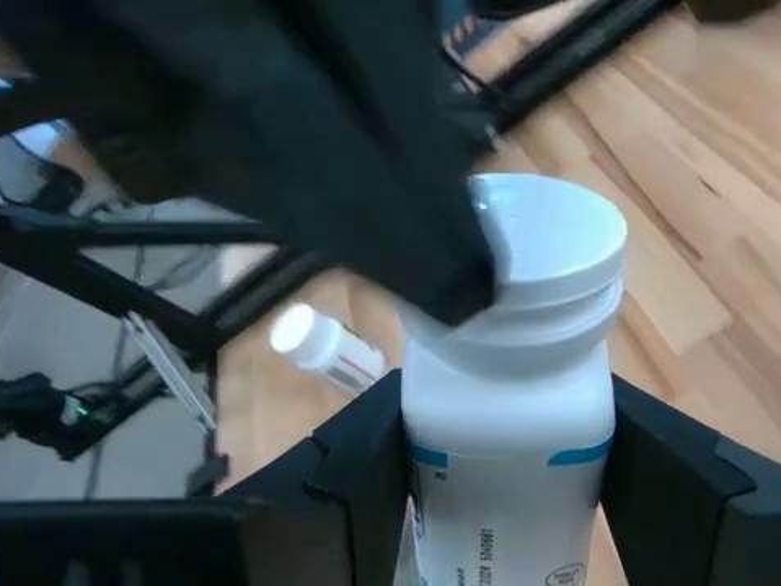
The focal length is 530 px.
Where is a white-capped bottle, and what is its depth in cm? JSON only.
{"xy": [507, 384], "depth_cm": 8.1}
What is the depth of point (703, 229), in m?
0.386
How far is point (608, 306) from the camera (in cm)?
7.9
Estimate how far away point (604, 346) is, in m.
0.086
